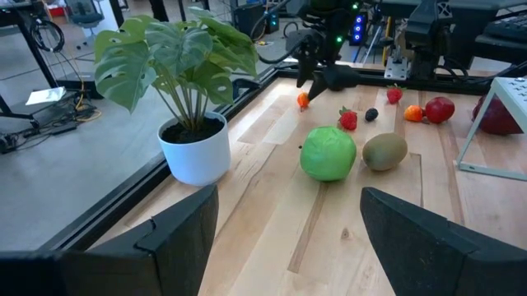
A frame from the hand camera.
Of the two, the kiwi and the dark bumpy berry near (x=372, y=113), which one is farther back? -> the dark bumpy berry
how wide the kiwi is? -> ~6.6 centimetres
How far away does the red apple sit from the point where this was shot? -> ~48.6 centimetres
